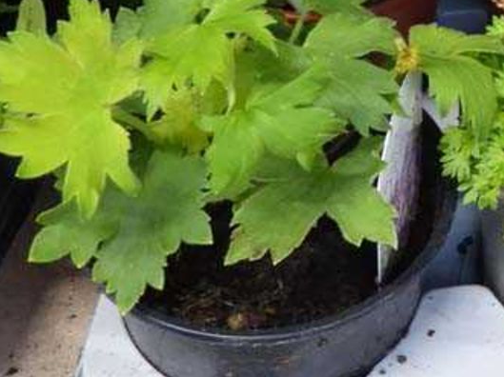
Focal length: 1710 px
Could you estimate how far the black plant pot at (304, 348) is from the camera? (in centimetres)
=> The depth is 71.2 cm.
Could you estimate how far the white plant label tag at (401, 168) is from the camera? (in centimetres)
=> The depth is 72.4 cm.
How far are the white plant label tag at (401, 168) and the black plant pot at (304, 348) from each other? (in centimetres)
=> Best guess: 8.5 cm.
